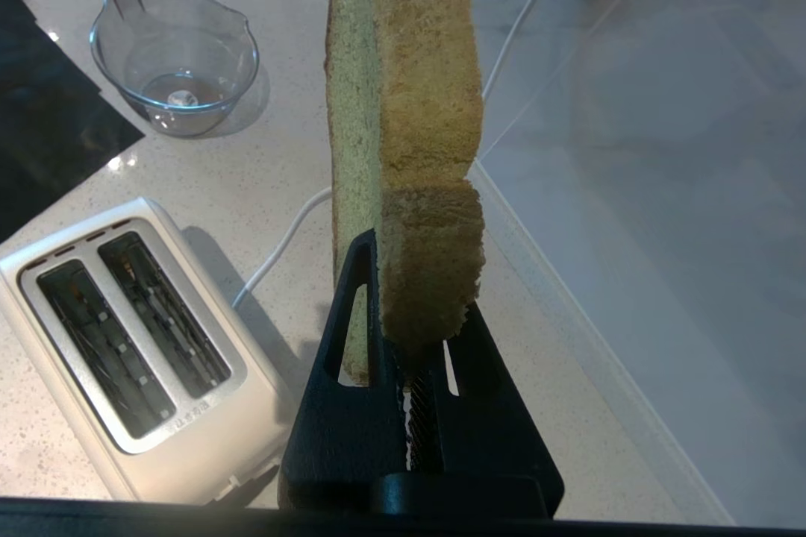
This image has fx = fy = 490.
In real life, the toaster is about 213 millimetres long.
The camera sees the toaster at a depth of 327 millimetres.
